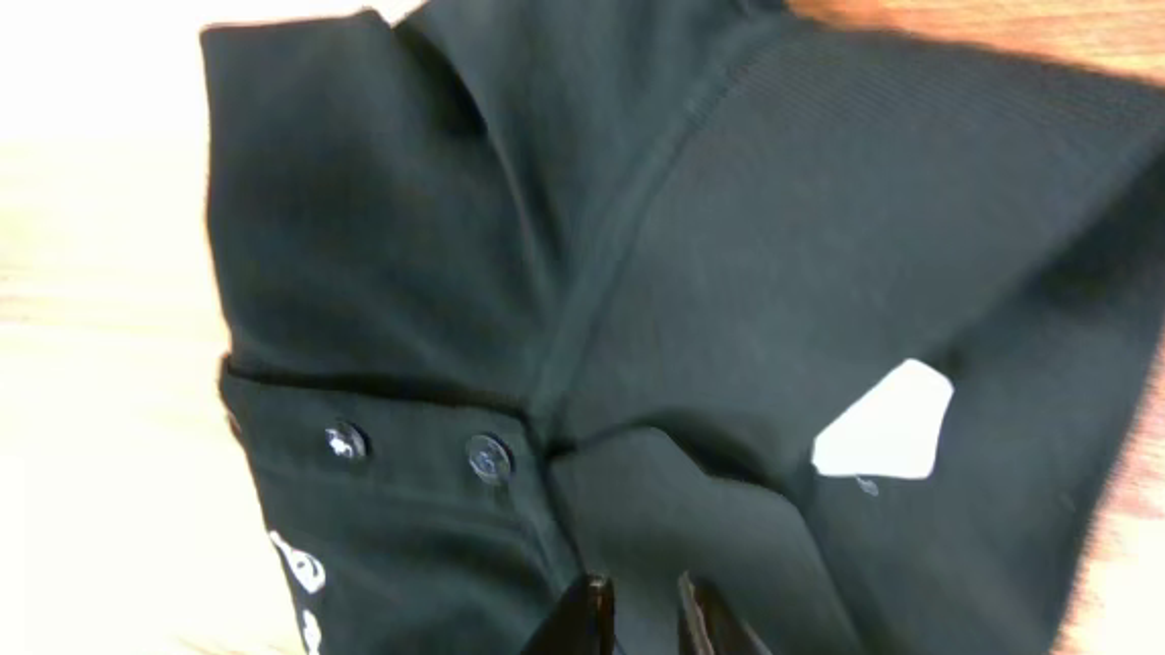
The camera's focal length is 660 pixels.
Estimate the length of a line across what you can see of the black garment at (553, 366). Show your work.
Physical size ≈ 25.6 cm
Endpoints: (224, 366), (1147, 366)
Apparent size = 1147 − 224 = 923 px
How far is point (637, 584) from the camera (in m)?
0.173
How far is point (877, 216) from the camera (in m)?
0.137
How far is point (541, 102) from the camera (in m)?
0.158
